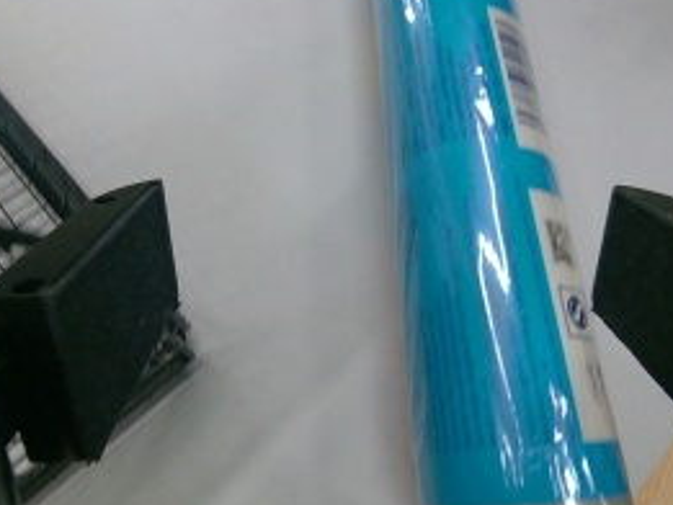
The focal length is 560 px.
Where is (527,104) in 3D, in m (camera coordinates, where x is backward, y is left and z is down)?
(-0.188, -0.065, -0.051)

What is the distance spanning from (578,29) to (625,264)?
0.726 ft

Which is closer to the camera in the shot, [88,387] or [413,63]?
[88,387]

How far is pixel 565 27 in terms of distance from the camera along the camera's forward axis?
271mm

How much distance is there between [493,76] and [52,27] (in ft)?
0.705

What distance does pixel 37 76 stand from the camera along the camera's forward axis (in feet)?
0.848

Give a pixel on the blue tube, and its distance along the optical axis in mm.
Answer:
(498, 240), 169 mm

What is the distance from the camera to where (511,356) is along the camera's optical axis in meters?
0.160

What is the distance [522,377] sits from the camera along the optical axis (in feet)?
0.519

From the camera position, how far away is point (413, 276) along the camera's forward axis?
0.184 metres

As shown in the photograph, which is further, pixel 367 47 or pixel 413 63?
pixel 367 47

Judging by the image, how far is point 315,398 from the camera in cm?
20.7

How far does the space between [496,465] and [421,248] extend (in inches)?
2.66

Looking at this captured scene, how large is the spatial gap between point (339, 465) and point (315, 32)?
196mm

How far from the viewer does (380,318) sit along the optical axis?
21.8 centimetres

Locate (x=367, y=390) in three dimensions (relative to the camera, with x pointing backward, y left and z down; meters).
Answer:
(-0.208, -0.012, 0.051)

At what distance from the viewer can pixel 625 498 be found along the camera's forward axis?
0.152 metres
